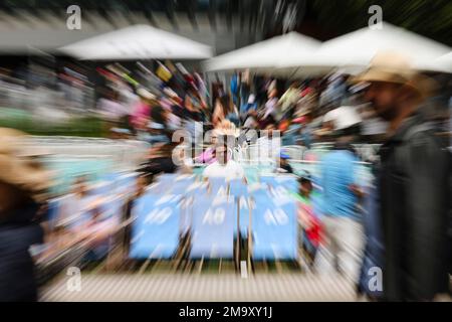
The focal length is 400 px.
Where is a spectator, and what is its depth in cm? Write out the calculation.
Location: (410, 183)
Endpoints: (396, 54), (422, 300)
Size in the image = √((422 - 396)² + (300 - 54)²) = 247 px
Physical size ≈ 110.3 cm
Distance = focal length × physical size / size in the image = 400 × 110.3 / 247 = 178.6 cm
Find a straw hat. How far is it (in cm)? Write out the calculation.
Location: (396, 72)
Endpoints: (369, 66), (435, 84)
Size in the image = √((435 - 369)² + (84 - 66)²) = 68 px
Physical size ≈ 34.2 cm
Distance = focal length × physical size / size in the image = 400 × 34.2 / 68 = 201.2 cm
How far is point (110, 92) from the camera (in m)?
2.00
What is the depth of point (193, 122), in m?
2.00
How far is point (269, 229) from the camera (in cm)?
219.6
